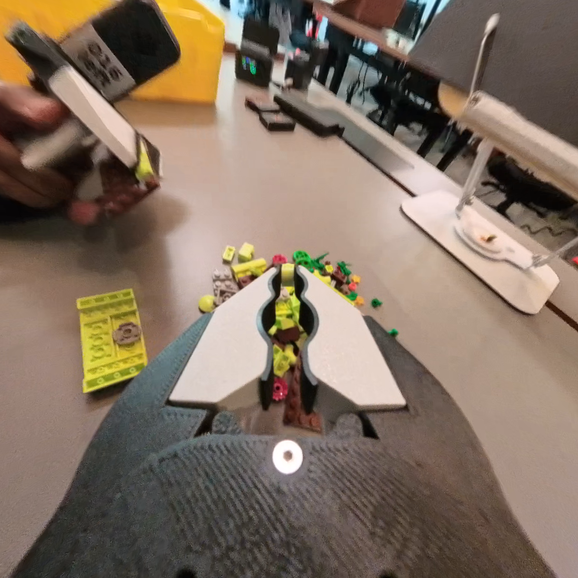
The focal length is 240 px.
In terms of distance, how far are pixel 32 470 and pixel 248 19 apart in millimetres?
724

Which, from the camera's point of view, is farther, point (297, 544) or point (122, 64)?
point (122, 64)

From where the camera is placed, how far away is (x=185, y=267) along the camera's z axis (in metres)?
0.21

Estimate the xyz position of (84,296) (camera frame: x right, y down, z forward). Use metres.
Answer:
(-0.146, 0.006, 0.174)

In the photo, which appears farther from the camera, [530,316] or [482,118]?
[530,316]

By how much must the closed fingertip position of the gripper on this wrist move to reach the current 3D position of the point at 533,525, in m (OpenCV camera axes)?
(0.165, 0.174, 0.011)

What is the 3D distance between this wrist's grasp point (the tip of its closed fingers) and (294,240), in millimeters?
123

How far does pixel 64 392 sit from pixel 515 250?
0.55 m

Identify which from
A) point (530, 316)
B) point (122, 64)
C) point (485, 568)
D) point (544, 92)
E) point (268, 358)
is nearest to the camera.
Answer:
point (485, 568)

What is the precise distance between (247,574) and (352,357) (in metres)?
0.05

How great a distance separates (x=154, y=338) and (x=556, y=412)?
353mm

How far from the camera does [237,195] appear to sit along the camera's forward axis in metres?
0.29

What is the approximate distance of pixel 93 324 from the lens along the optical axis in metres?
0.16

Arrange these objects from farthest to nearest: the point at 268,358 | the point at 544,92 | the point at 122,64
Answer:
the point at 544,92 > the point at 122,64 > the point at 268,358

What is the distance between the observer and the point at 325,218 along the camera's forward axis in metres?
0.31

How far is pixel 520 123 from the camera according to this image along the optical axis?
0.775 ft

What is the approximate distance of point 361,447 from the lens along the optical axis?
2.02 inches

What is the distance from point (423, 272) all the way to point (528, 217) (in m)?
3.06

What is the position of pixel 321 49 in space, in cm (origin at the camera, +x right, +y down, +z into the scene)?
(7.1, -52.3, 53.0)

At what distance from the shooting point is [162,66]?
209 millimetres

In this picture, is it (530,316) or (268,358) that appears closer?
(268,358)

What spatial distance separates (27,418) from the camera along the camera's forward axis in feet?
0.42

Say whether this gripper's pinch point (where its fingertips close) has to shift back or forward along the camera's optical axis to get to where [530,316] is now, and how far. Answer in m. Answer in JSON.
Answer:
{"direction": "forward", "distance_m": 0.147}

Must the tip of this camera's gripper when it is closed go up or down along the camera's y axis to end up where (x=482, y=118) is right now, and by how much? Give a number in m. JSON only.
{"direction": "up", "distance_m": 0.169}

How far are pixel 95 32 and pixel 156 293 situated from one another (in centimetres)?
20.0

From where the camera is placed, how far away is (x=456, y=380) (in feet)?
0.71

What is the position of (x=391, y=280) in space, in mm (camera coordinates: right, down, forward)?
(115, -9, 272)
